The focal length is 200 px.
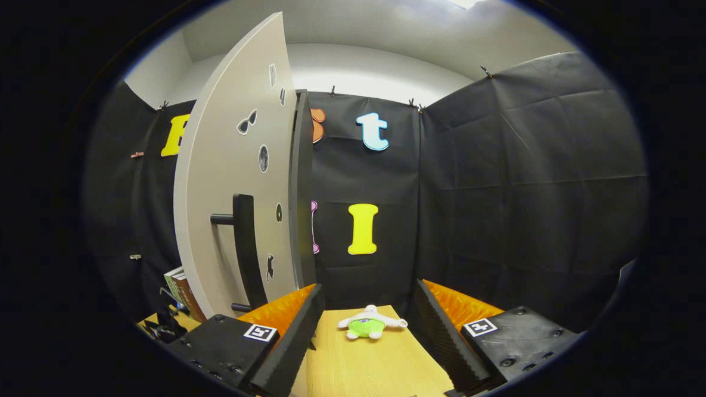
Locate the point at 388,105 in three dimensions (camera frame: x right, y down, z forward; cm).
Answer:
(20.3, -62.9, 98.8)

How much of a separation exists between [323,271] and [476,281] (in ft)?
2.314

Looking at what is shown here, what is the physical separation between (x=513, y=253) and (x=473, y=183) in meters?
0.366

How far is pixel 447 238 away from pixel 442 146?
51.7 cm

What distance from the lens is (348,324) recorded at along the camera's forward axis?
54.1 centimetres

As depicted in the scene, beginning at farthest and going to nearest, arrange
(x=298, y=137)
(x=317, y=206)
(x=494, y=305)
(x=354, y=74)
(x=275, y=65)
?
(x=354, y=74) → (x=317, y=206) → (x=494, y=305) → (x=298, y=137) → (x=275, y=65)

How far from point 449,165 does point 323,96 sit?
2.547 ft

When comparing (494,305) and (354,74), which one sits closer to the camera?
(494,305)

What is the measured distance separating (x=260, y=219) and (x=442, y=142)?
91.8 cm

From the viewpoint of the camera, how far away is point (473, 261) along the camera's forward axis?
62.9 centimetres

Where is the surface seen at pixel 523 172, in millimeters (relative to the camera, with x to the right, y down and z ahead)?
(575, -99, 446)

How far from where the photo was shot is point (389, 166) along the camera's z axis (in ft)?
3.162

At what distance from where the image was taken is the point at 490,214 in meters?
0.582

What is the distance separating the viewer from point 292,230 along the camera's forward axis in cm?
39.3

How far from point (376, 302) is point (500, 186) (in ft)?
3.032

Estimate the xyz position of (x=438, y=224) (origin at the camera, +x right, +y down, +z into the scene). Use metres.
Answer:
(0.418, 0.147, 0.855)

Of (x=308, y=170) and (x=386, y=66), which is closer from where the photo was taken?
(x=308, y=170)

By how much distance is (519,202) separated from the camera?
46.3 cm

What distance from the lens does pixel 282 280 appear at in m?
0.287

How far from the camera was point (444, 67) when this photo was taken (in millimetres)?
1120

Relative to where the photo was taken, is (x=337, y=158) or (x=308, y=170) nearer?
(x=308, y=170)

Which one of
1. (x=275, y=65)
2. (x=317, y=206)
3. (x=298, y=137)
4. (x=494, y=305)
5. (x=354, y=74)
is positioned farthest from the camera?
(x=354, y=74)

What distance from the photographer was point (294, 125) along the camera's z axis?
40.9cm
